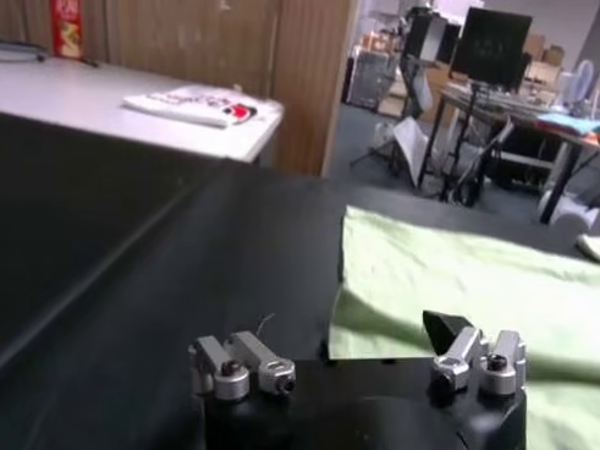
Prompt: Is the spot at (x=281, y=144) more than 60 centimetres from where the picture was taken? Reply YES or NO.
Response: YES.

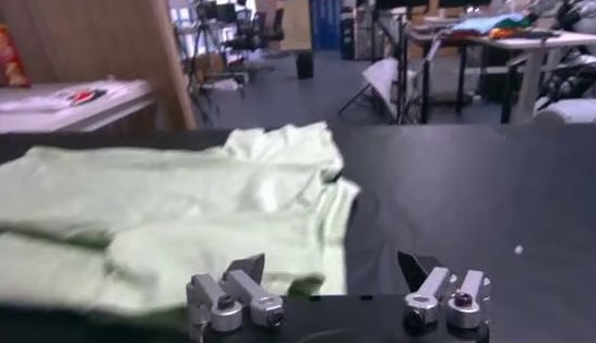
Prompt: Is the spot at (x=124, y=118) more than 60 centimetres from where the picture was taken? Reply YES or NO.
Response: YES.

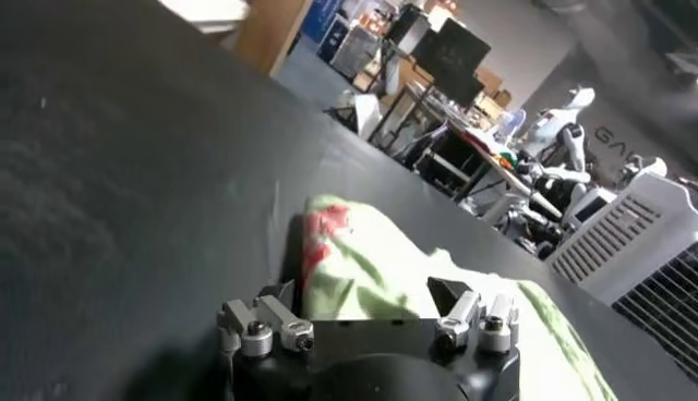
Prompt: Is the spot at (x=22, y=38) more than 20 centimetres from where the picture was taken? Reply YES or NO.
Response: YES.

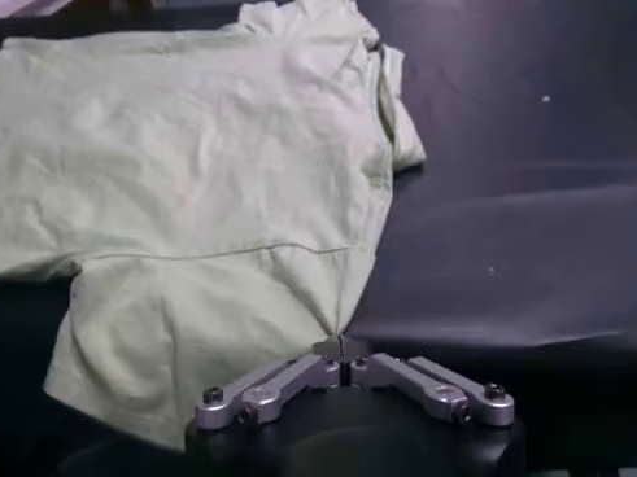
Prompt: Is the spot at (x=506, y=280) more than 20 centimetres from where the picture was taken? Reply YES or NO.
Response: YES.

